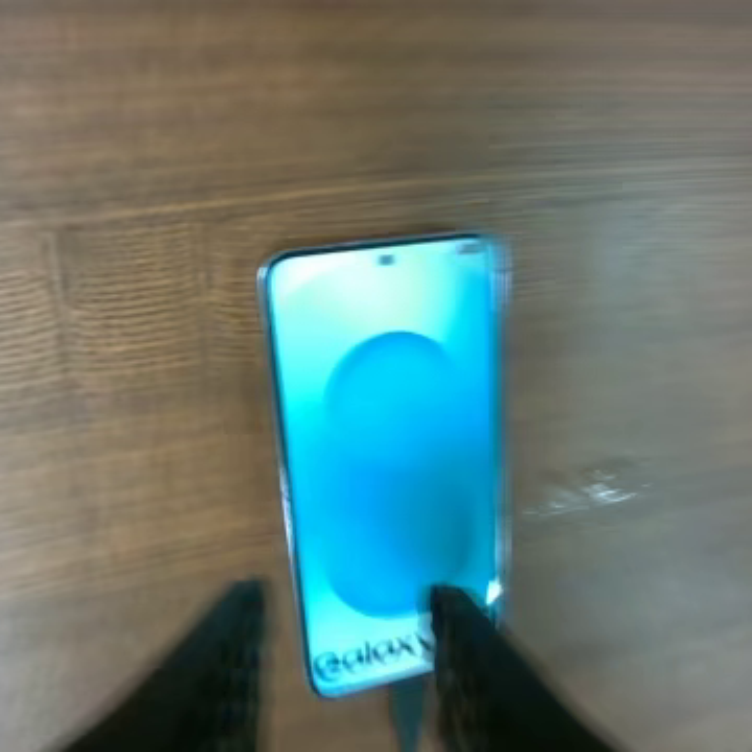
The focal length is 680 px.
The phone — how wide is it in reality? Approximately 70 millimeters
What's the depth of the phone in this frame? Approximately 192 millimeters
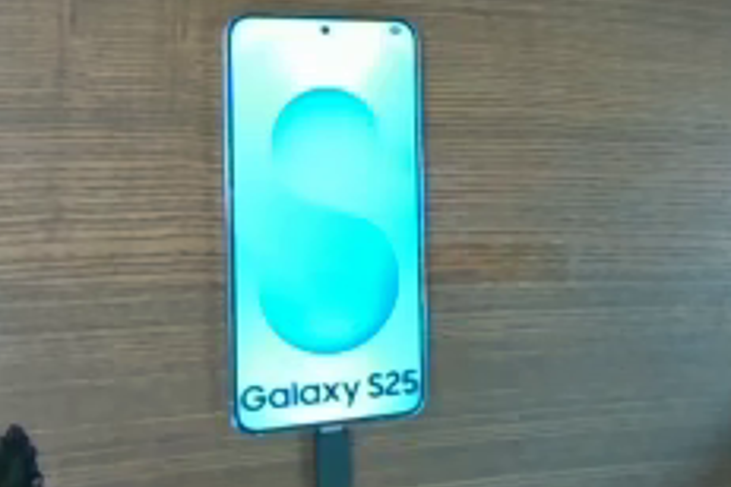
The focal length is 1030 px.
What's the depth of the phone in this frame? Approximately 367 millimeters
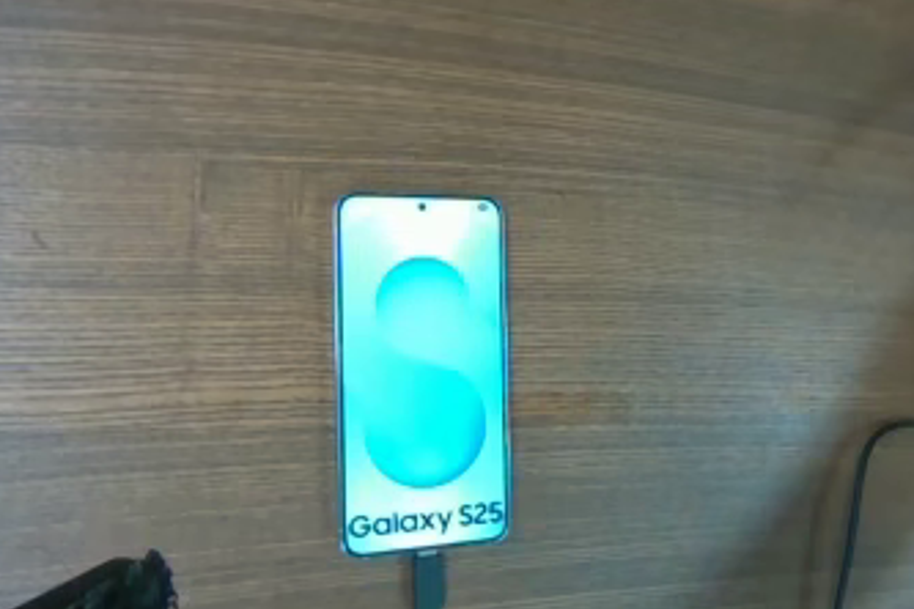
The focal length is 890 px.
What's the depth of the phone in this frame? Approximately 367 millimeters
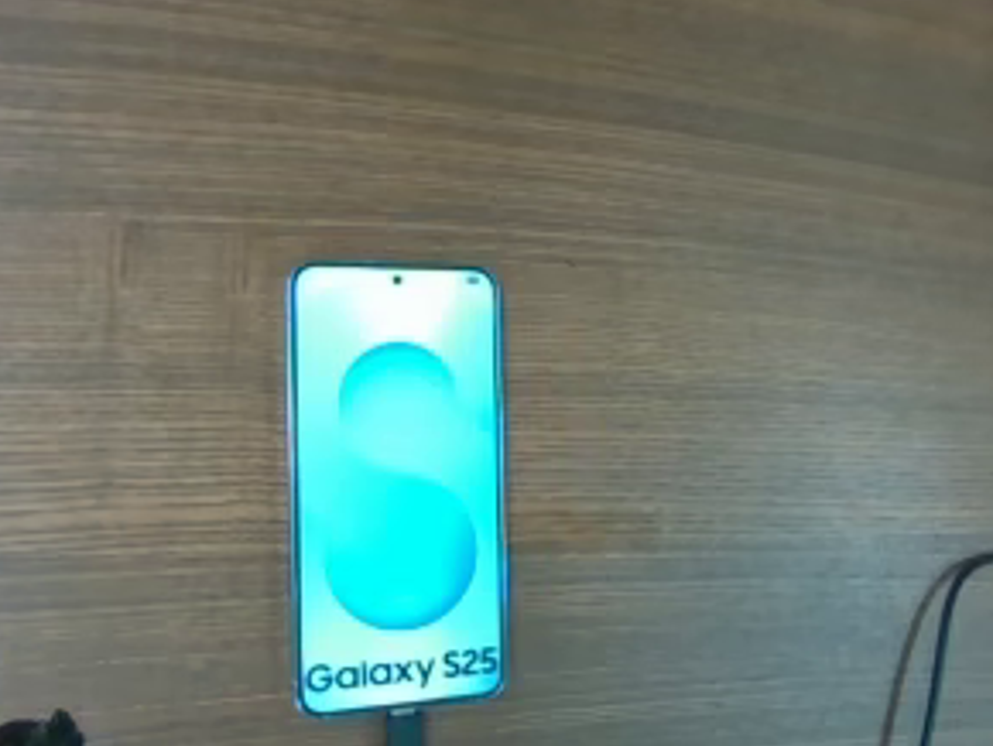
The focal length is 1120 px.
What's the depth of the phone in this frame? Approximately 368 millimeters
